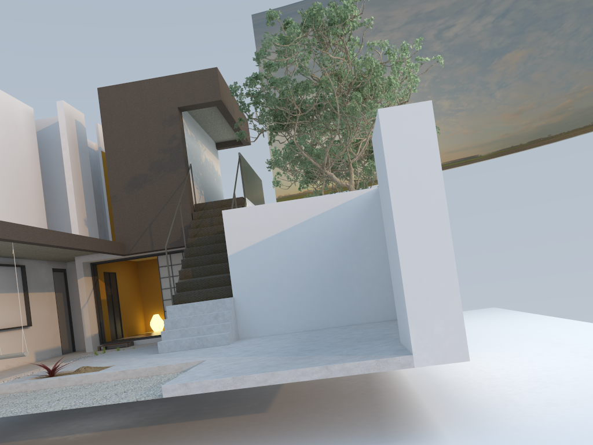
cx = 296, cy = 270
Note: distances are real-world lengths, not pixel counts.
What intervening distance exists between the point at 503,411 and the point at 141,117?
952 cm

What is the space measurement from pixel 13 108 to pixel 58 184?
2013 millimetres

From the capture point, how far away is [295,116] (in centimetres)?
1055

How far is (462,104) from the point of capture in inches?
806

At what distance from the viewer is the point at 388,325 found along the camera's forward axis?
7.69 metres

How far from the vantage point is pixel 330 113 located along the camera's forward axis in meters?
11.1

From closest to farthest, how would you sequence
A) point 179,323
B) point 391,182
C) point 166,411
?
1. point 391,182
2. point 166,411
3. point 179,323

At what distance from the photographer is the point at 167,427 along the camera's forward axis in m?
6.29

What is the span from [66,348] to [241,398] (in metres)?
6.50

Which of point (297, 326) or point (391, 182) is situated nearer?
point (391, 182)

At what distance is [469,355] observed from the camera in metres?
8.51

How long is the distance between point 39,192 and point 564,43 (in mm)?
17758

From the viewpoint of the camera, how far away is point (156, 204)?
11.2m

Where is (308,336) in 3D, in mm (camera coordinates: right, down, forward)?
(186, 978, 7638)

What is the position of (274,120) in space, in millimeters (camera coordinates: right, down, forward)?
(-452, -3120, 10637)

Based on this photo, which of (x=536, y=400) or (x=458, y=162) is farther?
(x=458, y=162)

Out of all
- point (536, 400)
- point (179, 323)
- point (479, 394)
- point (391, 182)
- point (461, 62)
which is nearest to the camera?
point (391, 182)

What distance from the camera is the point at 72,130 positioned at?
11987 millimetres

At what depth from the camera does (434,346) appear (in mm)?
4551

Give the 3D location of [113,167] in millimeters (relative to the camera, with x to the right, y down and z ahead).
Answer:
(-4043, -2273, 11278)

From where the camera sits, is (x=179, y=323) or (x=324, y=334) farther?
(x=179, y=323)

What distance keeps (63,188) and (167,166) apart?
322 centimetres

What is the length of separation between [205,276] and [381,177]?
5189mm
